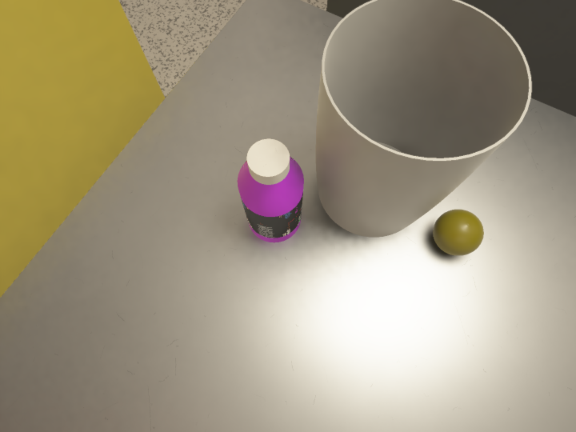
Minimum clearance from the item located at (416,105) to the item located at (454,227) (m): 0.013
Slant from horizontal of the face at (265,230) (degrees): 90
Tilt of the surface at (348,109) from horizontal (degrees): 86
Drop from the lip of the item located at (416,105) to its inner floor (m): 0.169
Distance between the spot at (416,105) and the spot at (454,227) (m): 0.114
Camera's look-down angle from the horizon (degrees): 70
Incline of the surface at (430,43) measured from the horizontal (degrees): 89
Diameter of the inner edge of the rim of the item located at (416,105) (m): 0.123
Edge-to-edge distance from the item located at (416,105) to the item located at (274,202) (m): 0.015
